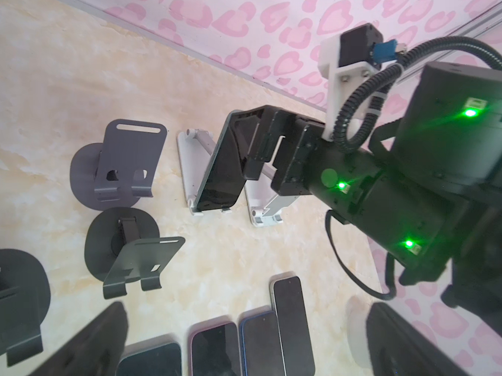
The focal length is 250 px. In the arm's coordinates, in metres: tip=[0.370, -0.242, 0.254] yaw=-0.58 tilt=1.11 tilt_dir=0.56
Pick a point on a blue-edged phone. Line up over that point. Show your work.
Blue-edged phone: pixel (264, 371)
Spot straight below the gripper: (96, 315)
Error right in the image ≈ 0.231 m
Error up in the image ≈ -0.068 m
Image right, in the arm's axes = (cos(yaw), sin(yaw)) = (cos(-0.58), sin(-0.58)) = (0.836, -0.548)
Image up, in the arm's axes = (-sin(yaw), cos(yaw)) = (0.548, 0.836)
Move = error right * image right + error up * image up = 0.231 * (0.836, -0.548) + (-0.068) * (0.548, 0.836) = (0.156, -0.183) m
Target = tip + move = (0.370, -0.242) + (0.156, -0.183) = (0.526, -0.425) m
Length of the move = sqrt(0.156^2 + (-0.183)^2) = 0.240 m
Already lined up (within 0.02 m)? 0.240 >= 0.02, so no
